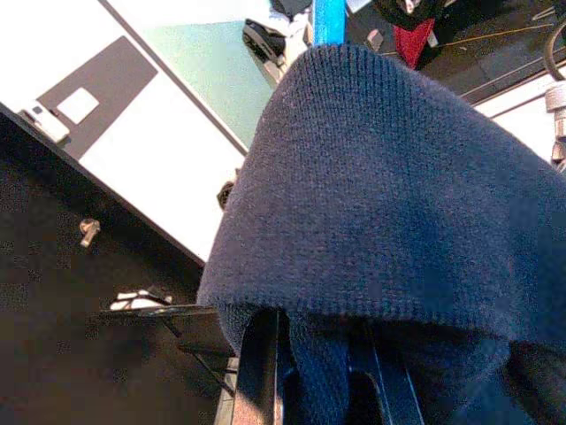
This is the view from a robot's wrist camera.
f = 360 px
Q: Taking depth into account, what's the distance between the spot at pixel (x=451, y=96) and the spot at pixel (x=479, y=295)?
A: 0.043 m
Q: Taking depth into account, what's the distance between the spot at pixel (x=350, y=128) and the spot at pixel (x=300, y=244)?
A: 0.025 m
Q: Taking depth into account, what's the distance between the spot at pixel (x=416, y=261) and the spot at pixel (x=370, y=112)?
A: 0.030 m
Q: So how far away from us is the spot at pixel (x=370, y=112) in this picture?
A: 0.069 m
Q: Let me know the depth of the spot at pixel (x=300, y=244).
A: 0.061 m
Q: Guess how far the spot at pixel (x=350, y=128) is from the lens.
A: 0.068 m
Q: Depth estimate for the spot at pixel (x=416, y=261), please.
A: 0.061 m
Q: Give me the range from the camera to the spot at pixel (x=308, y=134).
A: 0.068 m
